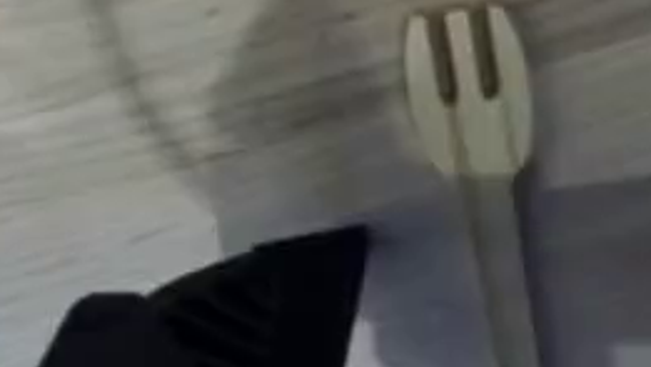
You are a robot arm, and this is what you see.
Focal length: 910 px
I'd like the distance from the camera to the wooden fork at pixel (482, 183). Measure in cm.
19.3
Give me the range from the camera to point (584, 116). Measure in cm.
18.4
Estimate how far from the lens point (180, 218) is. Measure in cm.
21.5
I want to know how far point (113, 131) is from the camera. Measure in cm.
20.8
